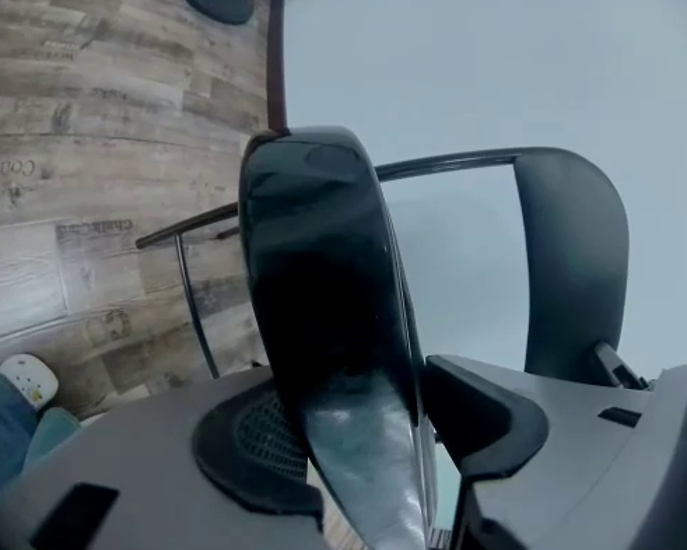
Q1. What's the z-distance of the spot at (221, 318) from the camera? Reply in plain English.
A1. The depth of the spot at (221, 318) is 23.6 inches.

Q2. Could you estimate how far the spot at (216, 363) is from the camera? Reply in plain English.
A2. From the viewpoint of this photo, the spot at (216, 363) is 22.4 inches away.

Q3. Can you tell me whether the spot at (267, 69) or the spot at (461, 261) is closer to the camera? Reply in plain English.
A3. Weighing the spot at (267, 69) against the spot at (461, 261) for camera distance, the nearer is the spot at (461, 261).

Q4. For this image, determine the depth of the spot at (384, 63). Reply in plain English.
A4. The spot at (384, 63) lies at roughly 18.9 inches from the camera.

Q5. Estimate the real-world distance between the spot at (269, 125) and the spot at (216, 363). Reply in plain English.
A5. From the spot at (269, 125) to the spot at (216, 363) it is 35.3 inches.

